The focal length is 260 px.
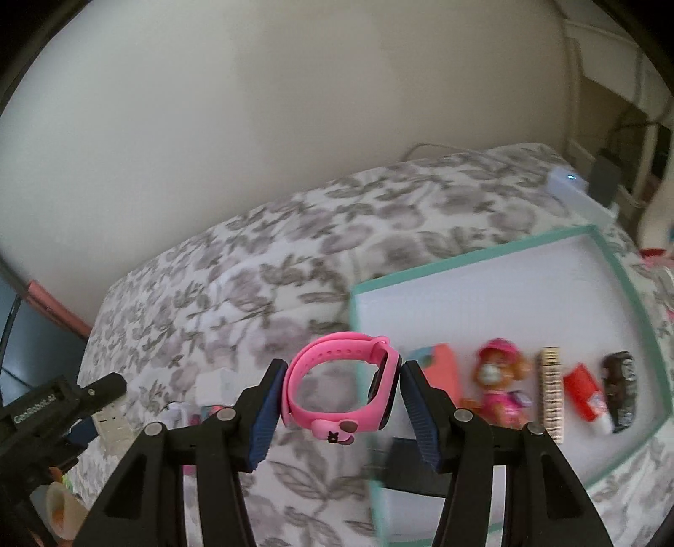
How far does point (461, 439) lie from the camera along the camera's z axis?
2.51 inches

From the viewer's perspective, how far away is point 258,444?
6.8cm

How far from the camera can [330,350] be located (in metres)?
0.132

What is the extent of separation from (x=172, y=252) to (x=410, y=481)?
24.63 inches

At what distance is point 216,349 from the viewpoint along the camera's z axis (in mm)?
299

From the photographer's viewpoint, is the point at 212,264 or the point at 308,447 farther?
the point at 212,264

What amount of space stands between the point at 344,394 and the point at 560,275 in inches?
9.81

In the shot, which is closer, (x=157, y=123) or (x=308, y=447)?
(x=308, y=447)

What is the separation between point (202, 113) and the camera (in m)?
0.311

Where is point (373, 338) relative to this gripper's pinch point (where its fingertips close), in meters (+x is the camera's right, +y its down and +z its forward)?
(0.016, -0.014, 0.008)

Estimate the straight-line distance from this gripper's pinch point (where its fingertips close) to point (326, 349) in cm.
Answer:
1.3

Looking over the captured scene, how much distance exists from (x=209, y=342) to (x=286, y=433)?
167mm

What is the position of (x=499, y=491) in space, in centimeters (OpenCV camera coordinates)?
(12.1, 15.0, 12.8)

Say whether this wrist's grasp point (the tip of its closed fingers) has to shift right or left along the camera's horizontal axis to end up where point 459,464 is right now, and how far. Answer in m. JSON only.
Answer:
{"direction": "right", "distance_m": 0.030}

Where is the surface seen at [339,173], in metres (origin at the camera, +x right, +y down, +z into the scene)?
(-0.004, -0.222, 0.428)

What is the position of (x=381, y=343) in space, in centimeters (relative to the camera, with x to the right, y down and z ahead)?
(2.0, 2.4, 13.2)

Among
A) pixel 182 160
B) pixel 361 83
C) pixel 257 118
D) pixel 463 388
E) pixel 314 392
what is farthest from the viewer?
pixel 182 160

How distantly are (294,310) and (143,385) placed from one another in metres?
0.304

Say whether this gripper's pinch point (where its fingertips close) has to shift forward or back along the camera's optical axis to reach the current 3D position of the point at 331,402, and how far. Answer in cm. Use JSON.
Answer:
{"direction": "forward", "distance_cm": 9.2}

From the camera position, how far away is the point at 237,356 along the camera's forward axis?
284 mm

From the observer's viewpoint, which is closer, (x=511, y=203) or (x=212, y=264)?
(x=511, y=203)

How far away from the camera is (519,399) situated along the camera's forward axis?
0.141 metres

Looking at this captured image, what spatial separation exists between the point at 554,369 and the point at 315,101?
454 mm

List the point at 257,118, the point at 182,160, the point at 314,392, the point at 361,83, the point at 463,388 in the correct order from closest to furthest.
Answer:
the point at 463,388 < the point at 314,392 < the point at 361,83 < the point at 257,118 < the point at 182,160

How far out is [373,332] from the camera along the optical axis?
0.240m

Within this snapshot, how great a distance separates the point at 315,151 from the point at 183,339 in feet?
1.216

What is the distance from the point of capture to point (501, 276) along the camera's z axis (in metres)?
0.221
